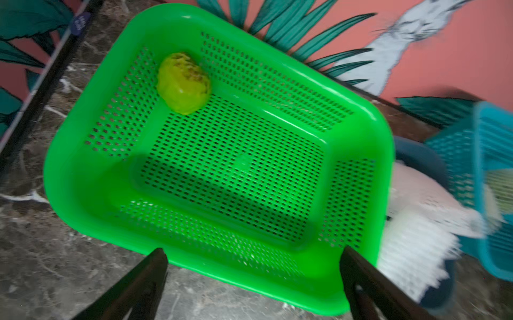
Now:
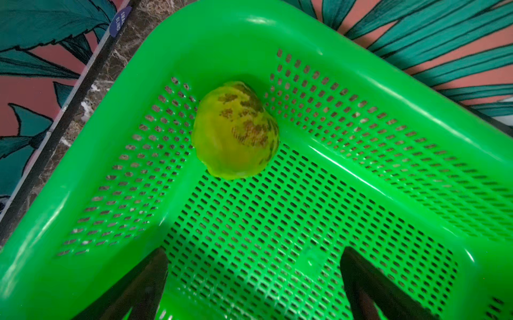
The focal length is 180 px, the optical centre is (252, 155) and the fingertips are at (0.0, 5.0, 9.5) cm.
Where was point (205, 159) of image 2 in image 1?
[168, 94]
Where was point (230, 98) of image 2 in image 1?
[178, 57]
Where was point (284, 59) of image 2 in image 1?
[205, 36]
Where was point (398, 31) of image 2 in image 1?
[273, 28]
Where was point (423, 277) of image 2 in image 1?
[306, 160]
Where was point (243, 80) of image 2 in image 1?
[185, 52]
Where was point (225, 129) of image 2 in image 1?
[178, 73]
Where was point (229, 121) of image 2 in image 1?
[179, 68]
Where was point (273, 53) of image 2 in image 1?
[199, 34]
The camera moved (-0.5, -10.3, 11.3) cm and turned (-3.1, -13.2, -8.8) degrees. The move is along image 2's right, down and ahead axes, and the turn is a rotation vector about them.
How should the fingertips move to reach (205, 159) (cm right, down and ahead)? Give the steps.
Same point in image 1: (168, 94)
Lens distortion: small, but non-square pixels can throw off triangulation
Depth by eye ≈ 14.0 cm
Right of the camera = (x − centre x) × depth / focal length = (205 − 252) × 14.0 / 180 = -3.7 cm
Down from the camera = (y − centre y) × depth / focal length = (159 − 155) × 14.0 / 180 = 0.3 cm
From the fingertips = (right, down, depth) − fingertips = (-3.7, 0.3, 14.0) − (0.0, 5.0, 9.5) = (-3.7, -4.7, 4.5) cm
Between the fingers? no
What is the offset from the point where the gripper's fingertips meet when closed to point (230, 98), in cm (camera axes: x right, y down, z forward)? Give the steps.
Same point in image 1: (178, 57)
Lens distortion: small, but non-square pixels can throw off triangulation
Depth by eye ≈ 13.1 cm
Right of the camera ≈ -1.6 cm
Down from the camera ≈ -3.9 cm
From the fingertips = (right, down, depth) − fingertips = (-1.6, -3.9, 13.1) − (0.0, 5.0, 9.5) = (-1.6, -8.9, 3.6) cm
Between the fingers? no
